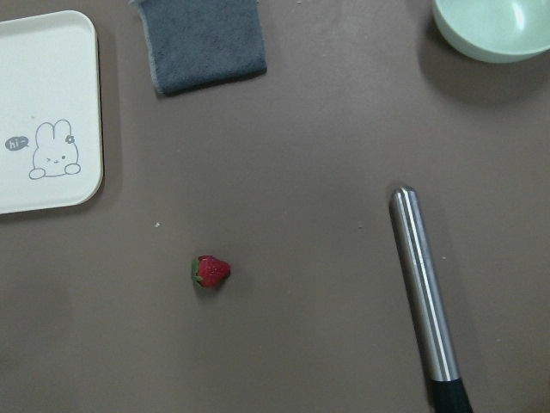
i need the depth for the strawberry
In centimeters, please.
It's roughly 37.0 centimetres from the lens.
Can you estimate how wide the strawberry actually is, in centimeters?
I'd put it at 3.7 centimetres.
